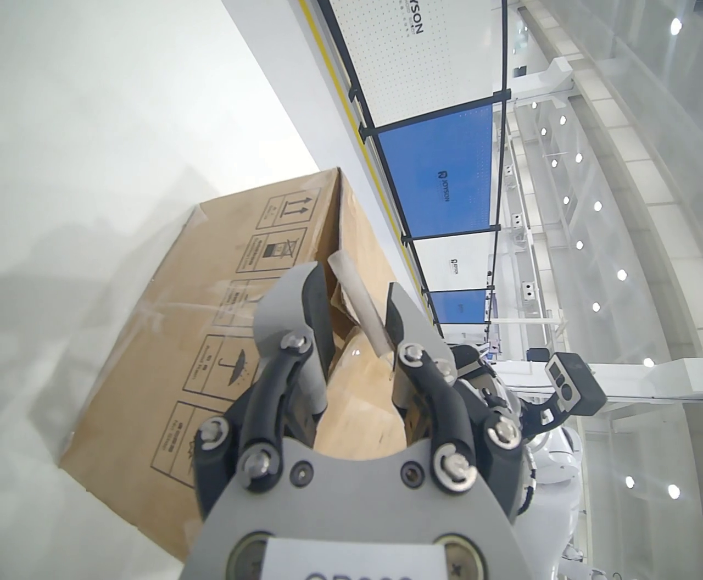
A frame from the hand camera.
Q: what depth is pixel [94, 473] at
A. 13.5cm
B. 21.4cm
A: A
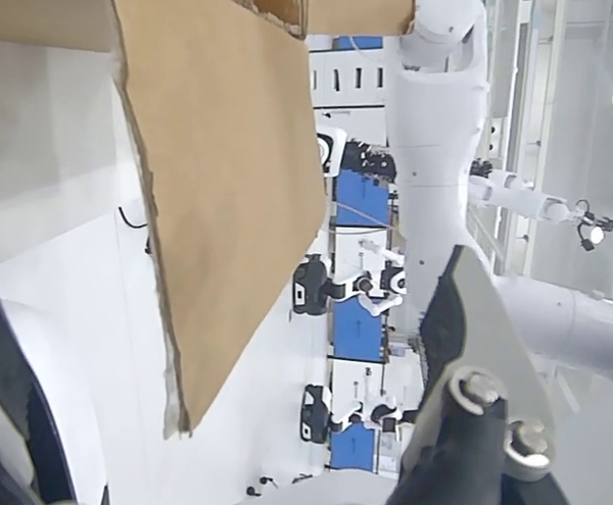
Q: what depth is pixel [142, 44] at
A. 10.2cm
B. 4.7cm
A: A
